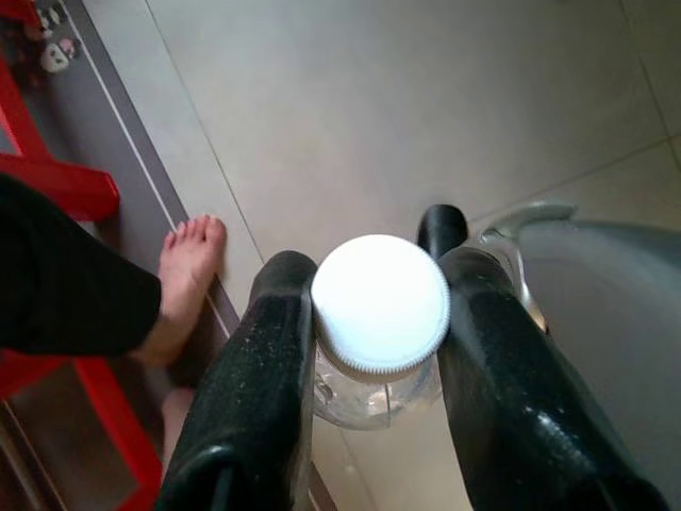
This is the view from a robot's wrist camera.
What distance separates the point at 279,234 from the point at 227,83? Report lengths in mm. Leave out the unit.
239
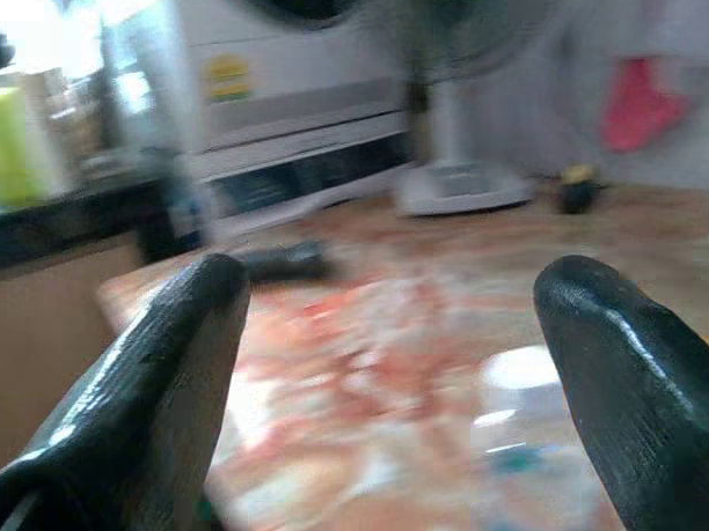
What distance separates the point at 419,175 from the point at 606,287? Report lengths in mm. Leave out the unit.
868
